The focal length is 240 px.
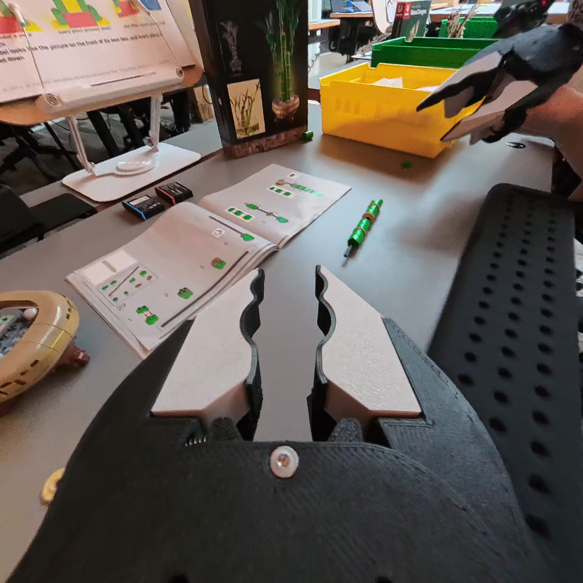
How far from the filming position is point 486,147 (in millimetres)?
508

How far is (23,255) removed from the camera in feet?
1.08

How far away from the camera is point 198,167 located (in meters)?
0.49

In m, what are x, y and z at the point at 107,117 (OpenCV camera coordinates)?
(-2.017, -1.910, 2.687)

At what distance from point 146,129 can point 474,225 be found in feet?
8.60

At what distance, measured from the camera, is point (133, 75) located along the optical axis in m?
0.36

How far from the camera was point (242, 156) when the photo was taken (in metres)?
0.52

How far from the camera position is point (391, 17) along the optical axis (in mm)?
1010

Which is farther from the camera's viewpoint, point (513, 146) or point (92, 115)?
point (92, 115)

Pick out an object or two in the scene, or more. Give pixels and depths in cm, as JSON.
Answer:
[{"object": "dark box", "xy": [255, 72], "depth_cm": 43.6}, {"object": "yellow bin", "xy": [378, 116], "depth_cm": 48.9}, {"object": "open booklet", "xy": [202, 252], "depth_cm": 31.1}, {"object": "tan pot", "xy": [34, 340], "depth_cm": 18.2}, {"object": "grey desk", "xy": [410, 252], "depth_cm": 30.9}]

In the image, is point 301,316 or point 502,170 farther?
point 502,170

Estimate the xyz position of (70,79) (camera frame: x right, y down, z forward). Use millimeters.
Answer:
(-285, -273, 315)

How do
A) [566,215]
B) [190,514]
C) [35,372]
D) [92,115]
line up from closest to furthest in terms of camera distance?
[190,514] → [35,372] → [566,215] → [92,115]

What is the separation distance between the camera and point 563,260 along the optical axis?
0.26 m

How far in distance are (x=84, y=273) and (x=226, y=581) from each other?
36.7cm

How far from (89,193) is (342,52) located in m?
4.84

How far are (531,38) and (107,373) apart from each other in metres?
0.59

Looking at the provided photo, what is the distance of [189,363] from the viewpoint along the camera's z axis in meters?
0.08
